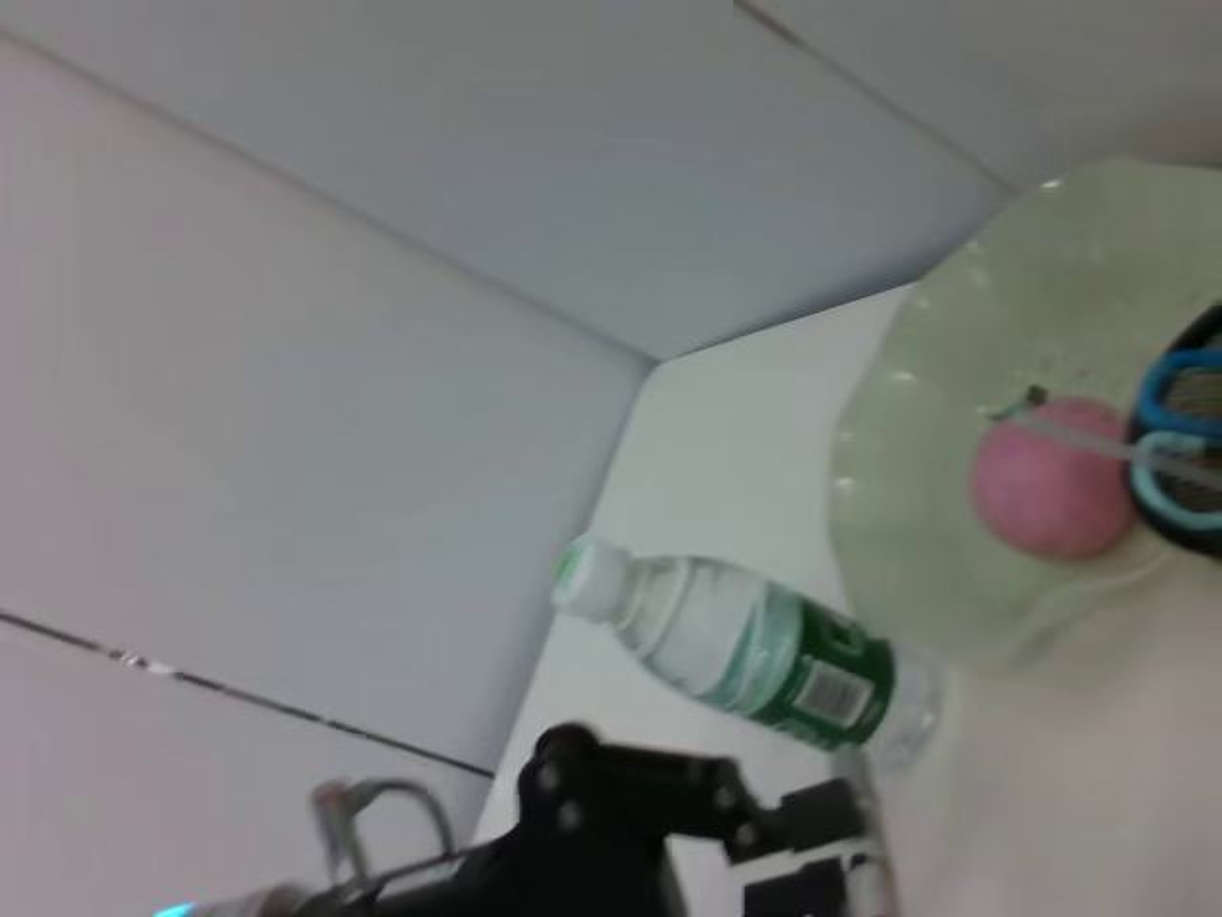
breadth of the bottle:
6 centimeters.
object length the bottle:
18 centimeters.
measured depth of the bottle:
47 centimeters.
